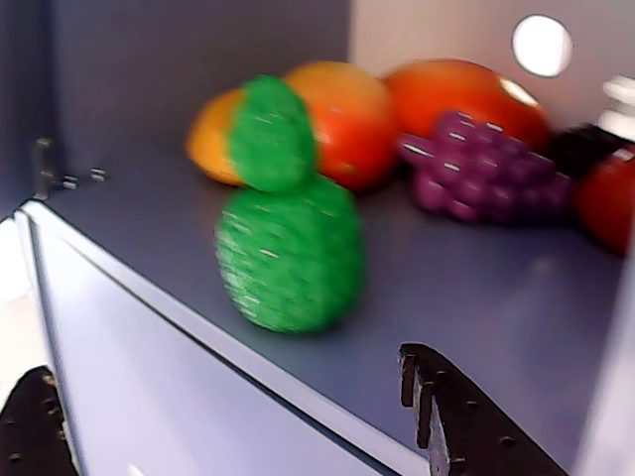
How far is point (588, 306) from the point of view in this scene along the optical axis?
23.5 cm

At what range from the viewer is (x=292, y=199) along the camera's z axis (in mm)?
181

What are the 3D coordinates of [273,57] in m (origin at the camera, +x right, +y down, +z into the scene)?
(-0.039, -0.104, 0.378)

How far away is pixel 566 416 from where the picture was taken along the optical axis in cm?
17.9

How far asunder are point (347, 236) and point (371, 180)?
106 mm

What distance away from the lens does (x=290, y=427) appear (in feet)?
0.657

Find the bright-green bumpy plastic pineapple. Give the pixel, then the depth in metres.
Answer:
(286, 223), 0.179 metres

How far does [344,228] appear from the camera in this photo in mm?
188

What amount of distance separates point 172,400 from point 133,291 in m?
0.050

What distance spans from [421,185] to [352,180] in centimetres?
3.0

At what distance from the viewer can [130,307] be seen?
0.256 metres

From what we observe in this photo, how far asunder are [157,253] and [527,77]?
211 millimetres

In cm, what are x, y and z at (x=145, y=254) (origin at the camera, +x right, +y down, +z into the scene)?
(-7.6, 0.8, 25.0)

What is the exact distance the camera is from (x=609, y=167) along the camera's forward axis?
28.6 centimetres

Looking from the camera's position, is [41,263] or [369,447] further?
[41,263]

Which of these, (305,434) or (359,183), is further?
(359,183)

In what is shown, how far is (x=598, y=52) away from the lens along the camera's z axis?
0.305 m
